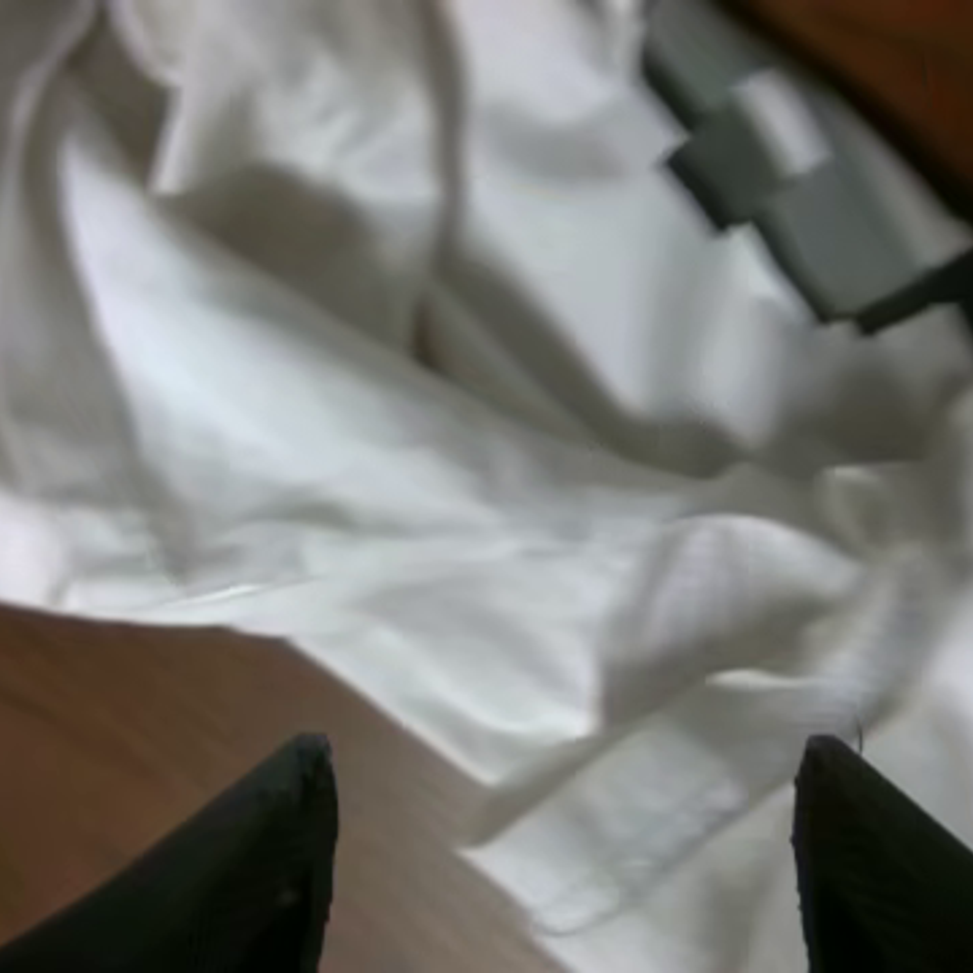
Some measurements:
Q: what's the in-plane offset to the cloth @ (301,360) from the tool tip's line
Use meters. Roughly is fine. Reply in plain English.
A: 0.05 m left and 0.02 m up should do it.
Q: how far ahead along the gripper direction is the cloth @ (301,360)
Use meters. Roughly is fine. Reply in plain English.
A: Still 0.09 m.
